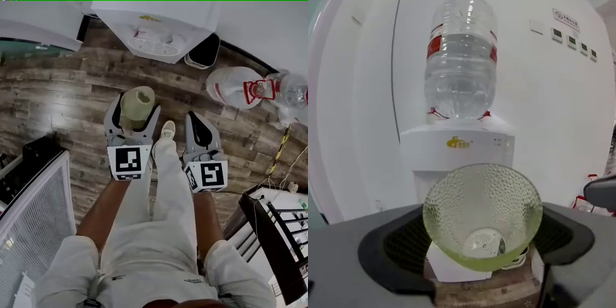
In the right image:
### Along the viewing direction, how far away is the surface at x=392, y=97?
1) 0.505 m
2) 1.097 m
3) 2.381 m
1) 0.505 m

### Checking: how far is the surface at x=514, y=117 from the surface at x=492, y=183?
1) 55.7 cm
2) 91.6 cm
1) 55.7 cm

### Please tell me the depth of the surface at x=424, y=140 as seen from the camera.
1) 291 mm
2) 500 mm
1) 291 mm

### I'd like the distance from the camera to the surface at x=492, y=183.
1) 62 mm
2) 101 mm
2) 101 mm

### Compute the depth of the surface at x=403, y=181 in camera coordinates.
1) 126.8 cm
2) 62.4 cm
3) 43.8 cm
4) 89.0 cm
2) 62.4 cm

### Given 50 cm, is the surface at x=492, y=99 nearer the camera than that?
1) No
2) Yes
2) Yes

